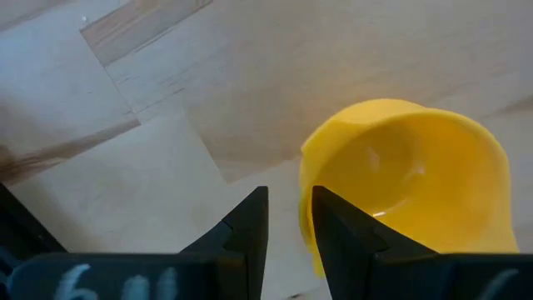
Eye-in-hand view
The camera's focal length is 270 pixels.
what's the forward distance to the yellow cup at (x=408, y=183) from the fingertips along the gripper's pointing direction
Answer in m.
About 0.020m
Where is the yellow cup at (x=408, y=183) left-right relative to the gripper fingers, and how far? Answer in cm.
5.7cm to the right
